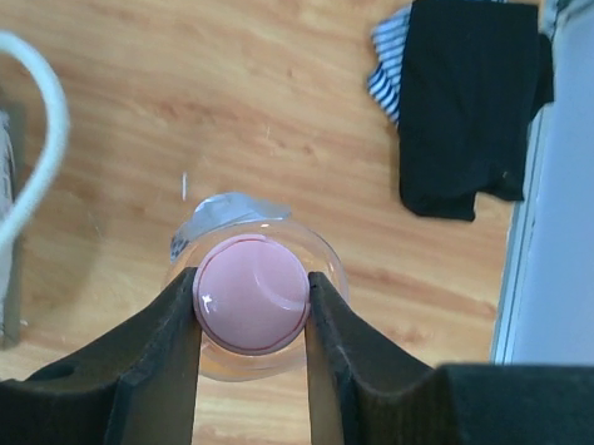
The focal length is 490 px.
Q1. If you measured straight from pixel <448, 94> to pixel <410, 125> with a ruler, what would you get? Answer in inches. Format: JSON
A1. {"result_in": 2.0}

Q2. If you measured straight from pixel <113, 178> to pixel <10, 219> with a ruler, what would you get? Answer in inches. Format: JSON
A2. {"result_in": 8.3}

Q3. If you measured straight from pixel <317, 104> to pixel <407, 103> with a ruler, what would you get? Answer in inches. Format: JSON
A3. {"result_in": 3.8}

Q4. Pixel <113, 178> or pixel <407, 103>: which one is nearer the camera? Format: JSON
A4. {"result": "pixel <113, 178>"}

Q5. Which has the lower depth value, pixel <317, 104> or pixel <328, 341>? Format: JSON
A5. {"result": "pixel <328, 341>"}

Q6. Which of the two, pixel <10, 219> or pixel <410, 125>, is further from the camera? Format: JSON
A6. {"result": "pixel <410, 125>"}

Q7. Find the depth of pixel <448, 94>. Answer in inches. Format: JSON
A7. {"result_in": 20.3}

